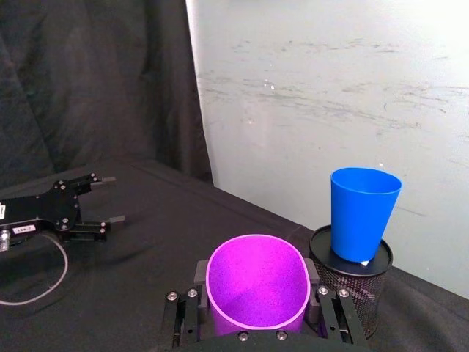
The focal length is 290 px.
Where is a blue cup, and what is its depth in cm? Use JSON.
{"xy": [365, 193], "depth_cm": 24.7}
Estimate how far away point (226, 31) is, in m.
0.852
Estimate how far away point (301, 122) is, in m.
0.764
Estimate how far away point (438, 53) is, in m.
0.508
